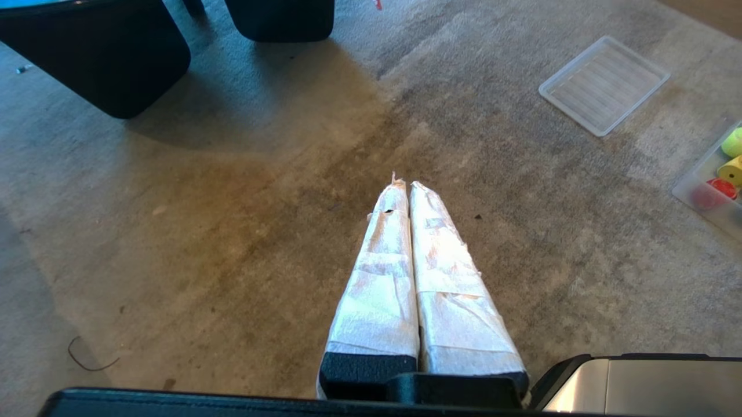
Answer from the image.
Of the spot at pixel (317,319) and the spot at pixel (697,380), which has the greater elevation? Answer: the spot at pixel (697,380)
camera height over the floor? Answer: ~68.1 cm
